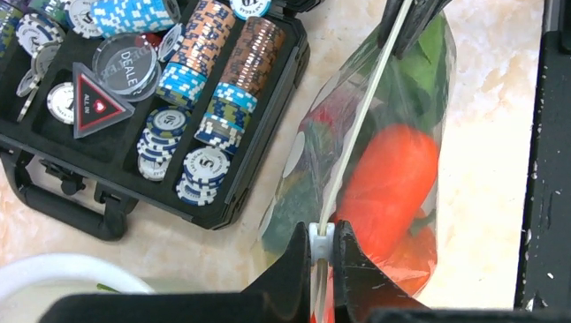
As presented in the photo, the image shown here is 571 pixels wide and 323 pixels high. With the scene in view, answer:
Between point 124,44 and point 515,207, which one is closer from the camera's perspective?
point 515,207

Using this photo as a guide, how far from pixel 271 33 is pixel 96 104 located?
177 mm

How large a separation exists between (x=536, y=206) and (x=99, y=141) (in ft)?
1.384

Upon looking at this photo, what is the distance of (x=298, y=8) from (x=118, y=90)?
18.0 centimetres

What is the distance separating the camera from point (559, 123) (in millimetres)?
344

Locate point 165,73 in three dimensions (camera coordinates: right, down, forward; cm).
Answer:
(-10.5, -7.7, 35.4)

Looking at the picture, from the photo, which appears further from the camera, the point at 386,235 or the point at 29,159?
the point at 29,159

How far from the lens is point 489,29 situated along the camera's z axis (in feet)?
1.242

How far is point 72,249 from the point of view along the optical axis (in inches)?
16.23

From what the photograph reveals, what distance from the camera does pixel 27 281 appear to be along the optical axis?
0.824 feet

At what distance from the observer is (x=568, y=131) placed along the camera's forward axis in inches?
13.42

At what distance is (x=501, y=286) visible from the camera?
327 millimetres

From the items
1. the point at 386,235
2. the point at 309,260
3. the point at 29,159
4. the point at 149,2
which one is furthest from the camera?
the point at 29,159

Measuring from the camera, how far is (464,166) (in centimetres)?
35.6

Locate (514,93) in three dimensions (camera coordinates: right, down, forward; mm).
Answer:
(229, -69, 361)

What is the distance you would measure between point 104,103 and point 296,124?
0.592ft

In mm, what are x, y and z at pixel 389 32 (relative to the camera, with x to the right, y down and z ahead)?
(38, -48, 140)

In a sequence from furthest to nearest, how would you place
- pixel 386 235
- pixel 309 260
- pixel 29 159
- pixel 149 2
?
pixel 29 159
pixel 149 2
pixel 386 235
pixel 309 260

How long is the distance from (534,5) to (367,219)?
354 millimetres

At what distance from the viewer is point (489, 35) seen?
0.377 metres

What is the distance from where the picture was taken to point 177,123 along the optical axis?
36.5cm

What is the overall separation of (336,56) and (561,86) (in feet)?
0.743
